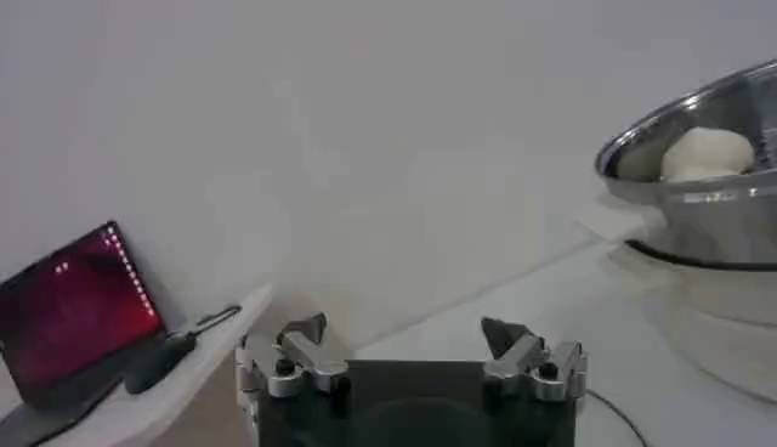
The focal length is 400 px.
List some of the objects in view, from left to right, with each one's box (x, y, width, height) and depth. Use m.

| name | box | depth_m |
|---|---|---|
| laptop | [0, 221, 166, 226] | 0.789 |
| metal bowl | [595, 60, 182, 208] | 0.273 |
| white round object | [662, 128, 93, 53] | 0.401 |

